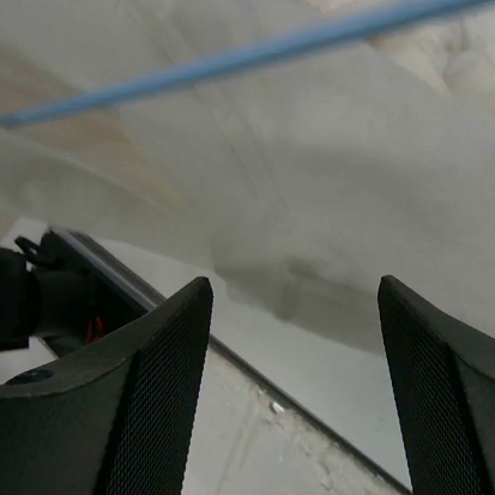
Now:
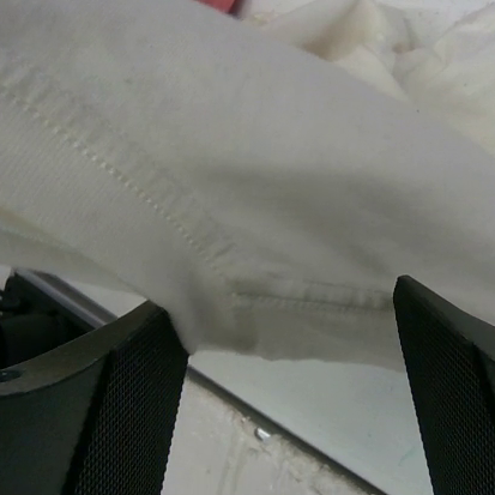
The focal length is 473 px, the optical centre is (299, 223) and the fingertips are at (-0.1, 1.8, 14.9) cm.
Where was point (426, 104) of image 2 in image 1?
[472, 106]
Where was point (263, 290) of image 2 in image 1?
[312, 271]
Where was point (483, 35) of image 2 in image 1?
out of view
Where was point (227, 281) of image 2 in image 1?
[284, 256]
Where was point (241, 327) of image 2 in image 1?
[285, 301]
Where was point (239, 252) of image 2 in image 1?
[299, 231]
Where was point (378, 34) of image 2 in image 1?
[432, 31]
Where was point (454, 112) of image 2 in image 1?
out of view
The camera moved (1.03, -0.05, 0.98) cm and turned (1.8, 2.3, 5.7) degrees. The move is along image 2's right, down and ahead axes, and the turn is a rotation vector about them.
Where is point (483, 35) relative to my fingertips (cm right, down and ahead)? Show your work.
Match in image 1: out of view, so can't triangulate
Depth by eye ≈ 23.0 cm
Right of the camera = (x − centre x) × depth ÷ focal length = (483 − 299) × 23.0 ÷ 473 = 8.9 cm
Down from the camera = (y − centre y) × depth ÷ focal length = (35 − 223) × 23.0 ÷ 473 = -9.1 cm
From the fingertips = (right, down, depth) − fingertips = (8.9, -9.1, 23.0) − (-0.1, 1.8, 14.9) = (9.0, -10.9, 8.1) cm
Between the fingers? no
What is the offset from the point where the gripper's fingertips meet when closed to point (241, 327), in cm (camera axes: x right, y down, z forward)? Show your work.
Match in image 1: (285, 301)
Lens distortion: small
Corrected for the turn = (285, 301) rotated by (-1.8, -2.3, -5.7) degrees = (274, 318)
Disparity in x = 274 − 241 = 33 px
Pixels from centre = 274 − 299 = -25 px
Depth = (focal length × move right − pixels from centre × move ahead) ÷ disparity = (473 × 1.03 − (-25) × 0.98) ÷ 33 = (487.19 − (-24.5)) ÷ 33 = 511.69 ÷ 33 = 15.5 cm
Right of the camera = (x − centre x) × depth ÷ focal length = (241 − 299) × 15.5 ÷ 473 = -1.9 cm
Down from the camera = (y − centre y) × depth ÷ focal length = (327 − 223) × 15.5 ÷ 473 = 3.4 cm
From the fingertips = (right, down, depth) − fingertips = (-1.9, 3.4, 15.5) − (-0.1, 1.8, 14.9) = (-1.8, 1.6, 0.6) cm
Between the fingers? maybe
